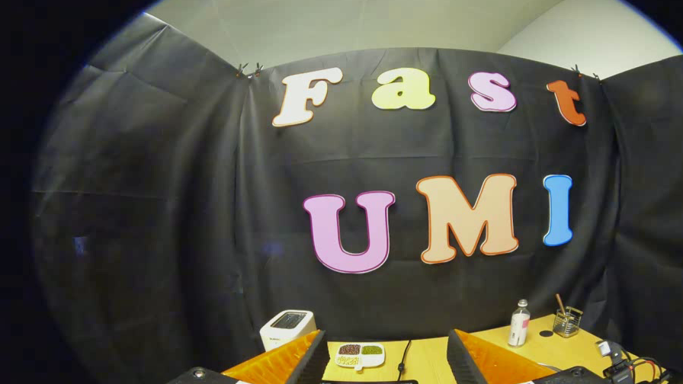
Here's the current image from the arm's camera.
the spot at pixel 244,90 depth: 99.3 cm
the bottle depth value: 45.6 cm
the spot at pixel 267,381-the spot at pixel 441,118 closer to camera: The spot at pixel 267,381
